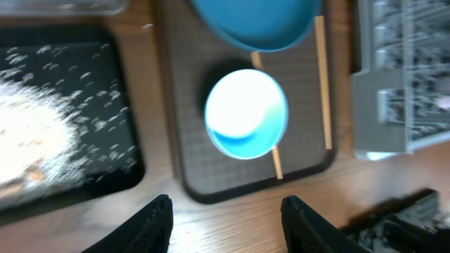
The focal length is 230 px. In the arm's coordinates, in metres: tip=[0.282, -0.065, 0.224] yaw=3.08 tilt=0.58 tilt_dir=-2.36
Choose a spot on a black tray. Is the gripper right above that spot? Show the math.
Black tray: at (80, 39)
Going straight down, the gripper lands at: (156, 146)
Offset right in the image ≈ -0.088 m
Offset up in the image ≈ 0.131 m
Image right, in the arm's axes = (cos(yaw), sin(yaw)) = (cos(3.08), sin(3.08)) = (-0.998, 0.062)
Image up, in the arm's axes = (-sin(yaw), cos(yaw)) = (-0.062, -0.998)
Move = offset right × image right + offset up × image up = -0.088 × (-0.998, 0.062) + 0.131 × (-0.062, -0.998) = (0.080, -0.136) m
Goal = tip + move = (0.282, -0.065) + (0.080, -0.136) = (0.362, -0.201) m
Distance to move = √(0.080² + (-0.136)²) = 0.158 m
Lined up (within 0.02 m)? 0.158 ≥ 0.02, so no
